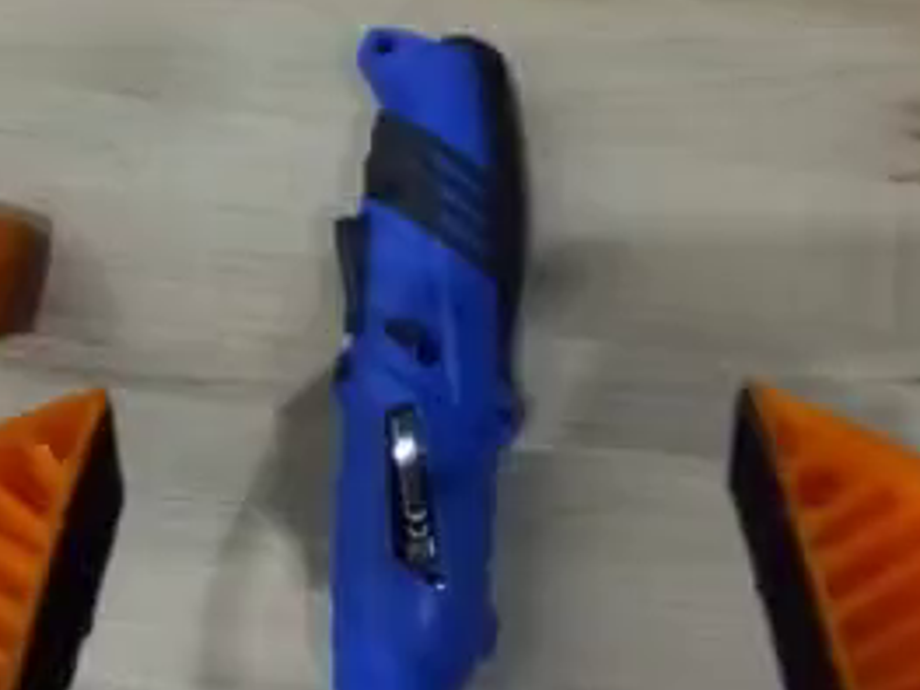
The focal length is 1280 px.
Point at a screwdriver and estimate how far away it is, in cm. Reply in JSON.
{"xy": [428, 239], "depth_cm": 36.0}
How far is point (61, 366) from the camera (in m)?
0.400
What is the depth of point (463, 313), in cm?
35.9
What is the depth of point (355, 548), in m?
0.360
